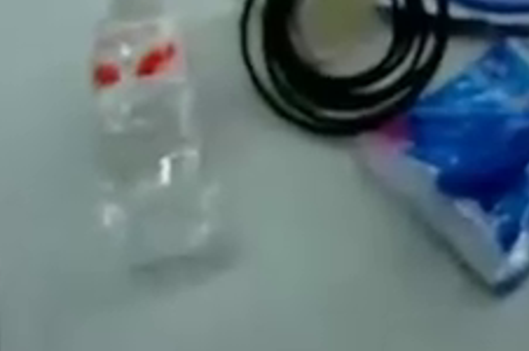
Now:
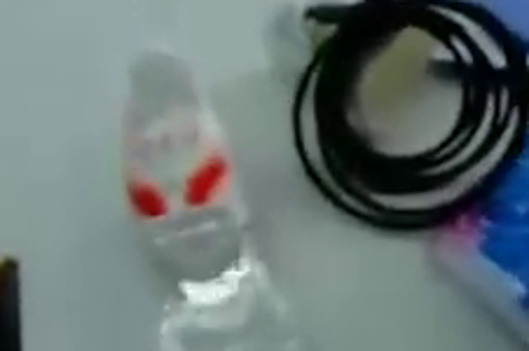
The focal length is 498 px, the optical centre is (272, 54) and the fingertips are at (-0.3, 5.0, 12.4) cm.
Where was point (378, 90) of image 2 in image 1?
[320, 18]
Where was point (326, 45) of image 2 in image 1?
out of view
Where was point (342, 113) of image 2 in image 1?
[286, 33]
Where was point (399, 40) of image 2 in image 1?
out of view
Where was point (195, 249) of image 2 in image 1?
[143, 143]
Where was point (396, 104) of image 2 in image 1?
[342, 39]
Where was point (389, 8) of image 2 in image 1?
out of view
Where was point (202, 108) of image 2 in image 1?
[163, 18]
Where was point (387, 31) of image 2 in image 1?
out of view
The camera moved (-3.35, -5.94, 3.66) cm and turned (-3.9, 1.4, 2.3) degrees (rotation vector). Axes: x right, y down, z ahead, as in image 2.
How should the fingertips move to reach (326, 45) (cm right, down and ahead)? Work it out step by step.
Match in image 1: out of view, so can't triangulate
Depth ≈ 22.6 cm
Right of the camera = (x - centre x) · depth / focal length = (326 - 272) · 22.6 / 498 = 2.5 cm
Down from the camera = (y - centre y) · depth / focal length = (45 - 54) · 22.6 / 498 = -0.4 cm
Offset = (right, down, depth) - fingertips = (2.5, -0.4, 22.6) - (-0.3, 5.0, 12.4) = (2.8, -5.4, 10.2) cm
Is that point where the fingertips would close? no
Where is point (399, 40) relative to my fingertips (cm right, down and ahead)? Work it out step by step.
Match in image 1: out of view, so can't triangulate
Depth ≈ 26.7 cm
Right of the camera = (x - centre x) · depth / focal length = (399 - 272) · 26.7 / 498 = 6.8 cm
Down from the camera = (y - centre y) · depth / focal length = (40 - 54) · 26.7 / 498 = -0.8 cm
Offset = (right, down, depth) - fingertips = (6.8, -0.8, 26.7) - (-0.3, 5.0, 12.4) = (7.1, -5.8, 14.3) cm
Is that point where the fingertips would close? no
